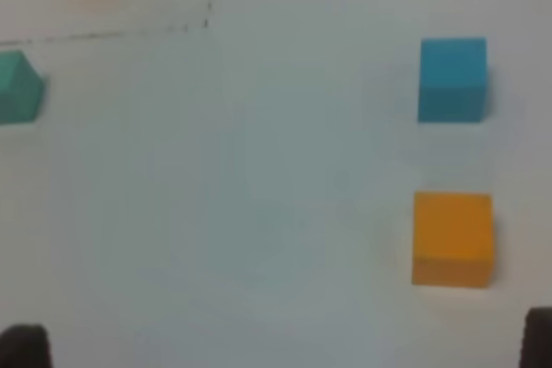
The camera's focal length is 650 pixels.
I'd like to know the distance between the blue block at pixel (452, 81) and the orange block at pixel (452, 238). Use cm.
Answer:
10.9 centimeters
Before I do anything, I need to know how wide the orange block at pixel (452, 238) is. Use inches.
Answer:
1.6 inches
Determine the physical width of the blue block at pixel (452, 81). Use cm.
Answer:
3.9 centimeters
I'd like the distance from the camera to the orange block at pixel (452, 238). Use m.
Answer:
0.343 meters
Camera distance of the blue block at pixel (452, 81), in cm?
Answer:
40.0 centimeters
